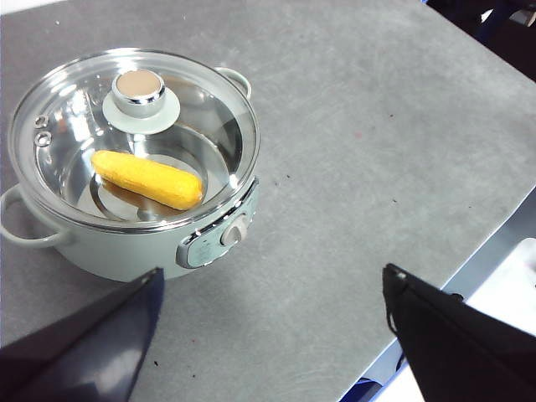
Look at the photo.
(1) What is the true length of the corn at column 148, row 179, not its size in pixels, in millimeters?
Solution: My estimate is 132 mm.
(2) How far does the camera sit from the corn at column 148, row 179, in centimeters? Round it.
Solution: Depth: 42 cm.
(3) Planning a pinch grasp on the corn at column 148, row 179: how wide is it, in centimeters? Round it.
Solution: 4 cm or so.
